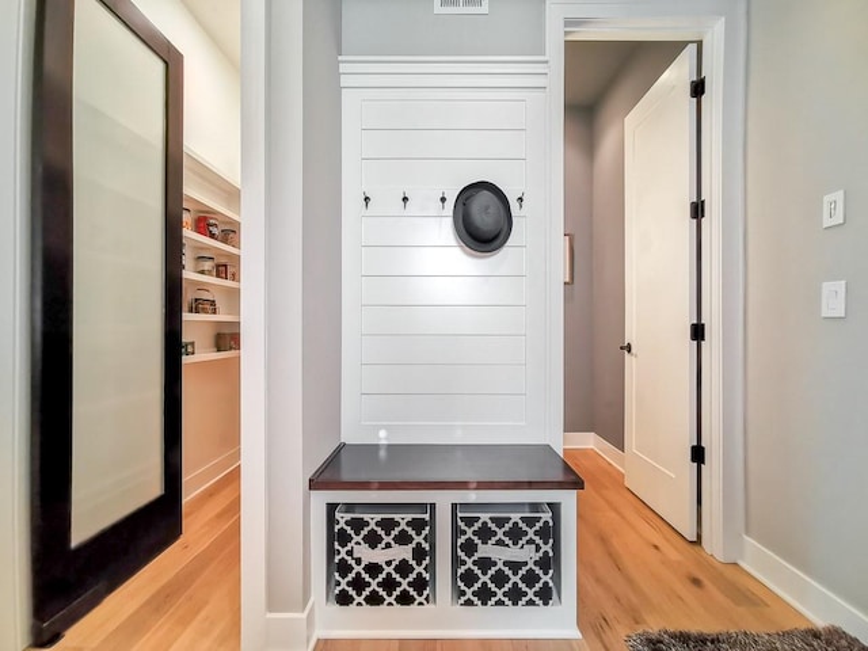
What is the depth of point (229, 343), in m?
3.082
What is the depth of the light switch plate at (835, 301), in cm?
155.5
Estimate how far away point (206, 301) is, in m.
2.792
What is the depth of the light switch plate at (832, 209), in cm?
156.2
